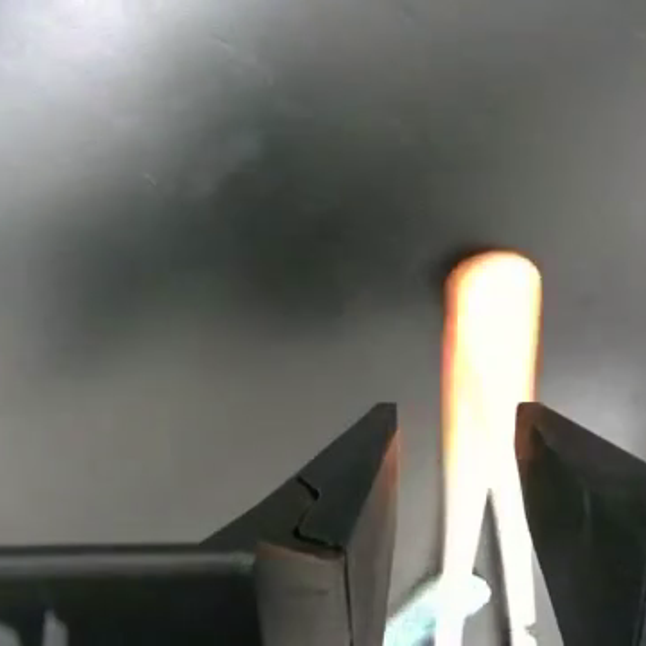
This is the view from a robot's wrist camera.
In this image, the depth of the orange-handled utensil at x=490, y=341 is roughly 13.8 cm.
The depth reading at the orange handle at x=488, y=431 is 14.8 cm.
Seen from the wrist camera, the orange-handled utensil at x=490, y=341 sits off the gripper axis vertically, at 0.5 cm up.
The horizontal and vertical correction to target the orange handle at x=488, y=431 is 1.1 cm right and 2.0 cm down.
